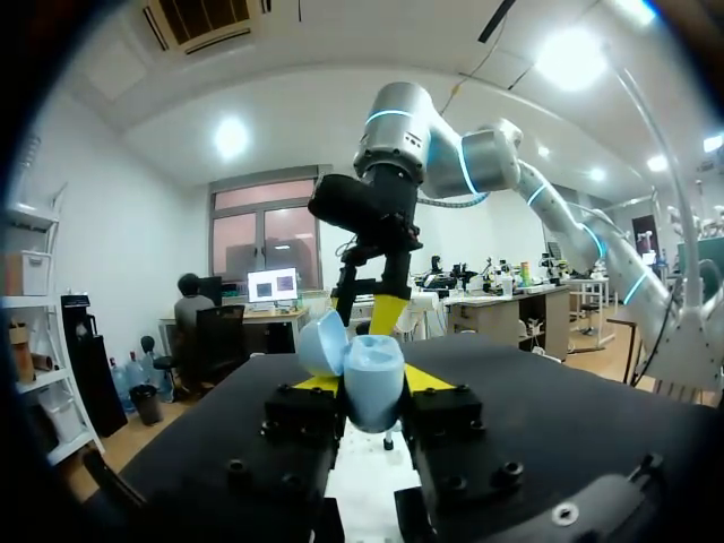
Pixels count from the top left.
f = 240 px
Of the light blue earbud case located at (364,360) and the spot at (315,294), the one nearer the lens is the light blue earbud case located at (364,360).
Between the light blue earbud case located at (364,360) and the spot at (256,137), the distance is 2.66 metres.
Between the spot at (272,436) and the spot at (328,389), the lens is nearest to the spot at (272,436).
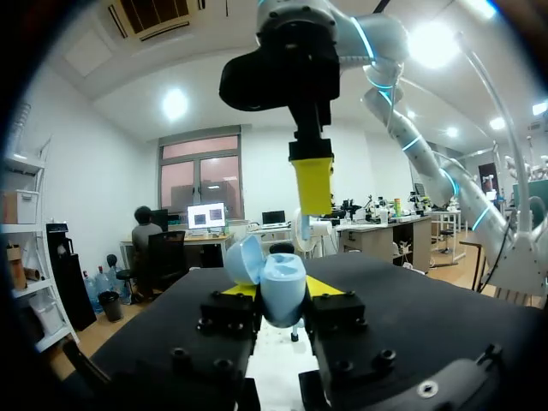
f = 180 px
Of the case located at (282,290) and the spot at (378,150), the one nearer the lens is the case located at (282,290).
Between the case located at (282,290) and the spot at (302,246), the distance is 1.17 metres.
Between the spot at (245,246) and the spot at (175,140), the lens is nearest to the spot at (245,246).
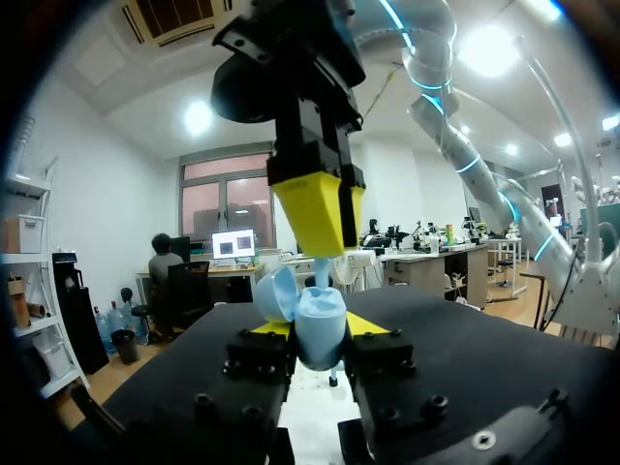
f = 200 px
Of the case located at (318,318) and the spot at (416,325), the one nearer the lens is the case located at (318,318).
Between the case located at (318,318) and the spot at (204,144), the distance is 3.24 metres.
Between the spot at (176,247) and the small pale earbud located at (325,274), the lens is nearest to the small pale earbud located at (325,274).
